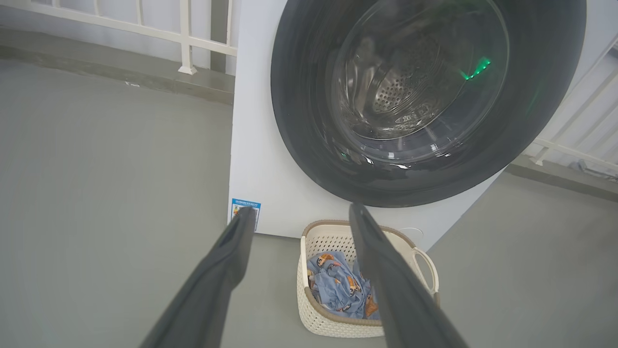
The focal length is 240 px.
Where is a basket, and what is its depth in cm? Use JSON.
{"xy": [318, 319], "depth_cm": 42.4}
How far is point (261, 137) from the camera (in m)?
0.441
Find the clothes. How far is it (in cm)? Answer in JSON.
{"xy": [336, 285], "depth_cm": 49.0}
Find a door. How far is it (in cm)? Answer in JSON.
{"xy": [309, 144], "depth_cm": 42.3}
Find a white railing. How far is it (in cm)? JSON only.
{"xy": [186, 38], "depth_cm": 102.2}
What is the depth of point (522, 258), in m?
0.836
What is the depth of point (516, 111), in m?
0.396
